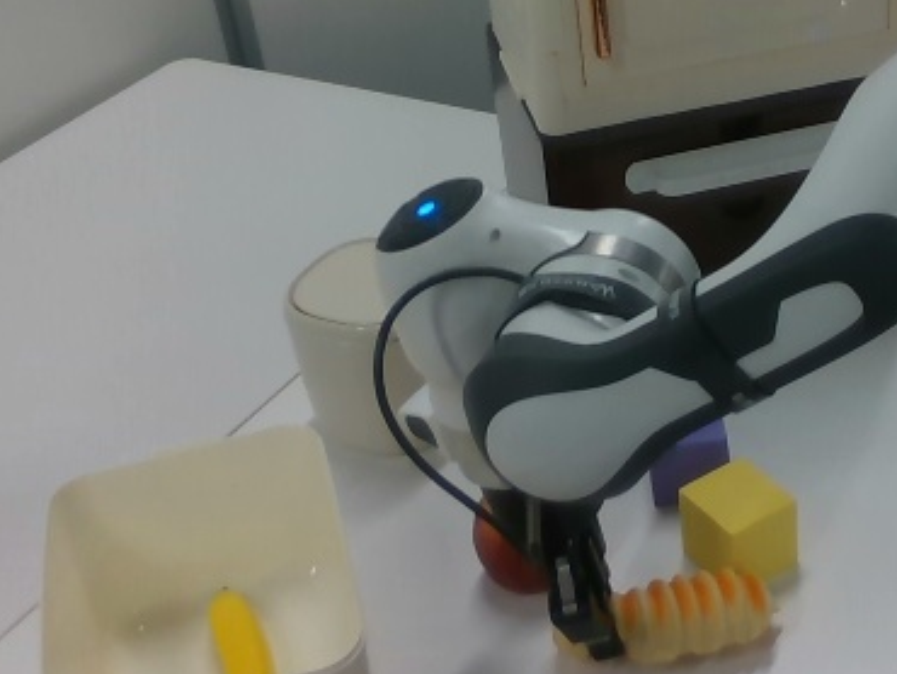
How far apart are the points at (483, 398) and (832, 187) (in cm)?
20.3
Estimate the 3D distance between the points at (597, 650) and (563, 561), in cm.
9.6
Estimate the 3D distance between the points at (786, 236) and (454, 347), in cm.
23.1
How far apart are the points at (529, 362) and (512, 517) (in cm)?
21.1
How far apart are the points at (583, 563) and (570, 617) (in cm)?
3.8
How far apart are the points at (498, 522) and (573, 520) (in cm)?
4.8
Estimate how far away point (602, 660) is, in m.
0.980
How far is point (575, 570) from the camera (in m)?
0.914
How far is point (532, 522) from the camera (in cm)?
89.8
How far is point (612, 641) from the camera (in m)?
0.980
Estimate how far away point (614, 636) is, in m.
0.978
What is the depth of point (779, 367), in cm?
68.3
